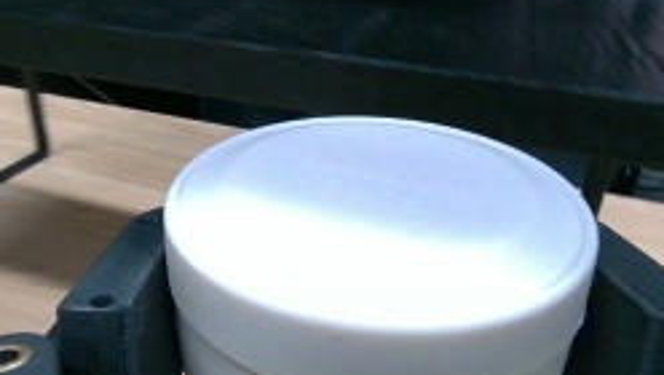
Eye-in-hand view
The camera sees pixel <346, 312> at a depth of 6 cm.
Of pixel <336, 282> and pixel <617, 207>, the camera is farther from pixel <617, 207>.
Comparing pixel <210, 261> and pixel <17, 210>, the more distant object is pixel <17, 210>.
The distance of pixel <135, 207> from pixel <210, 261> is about 38 cm.
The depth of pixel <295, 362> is 6 cm.
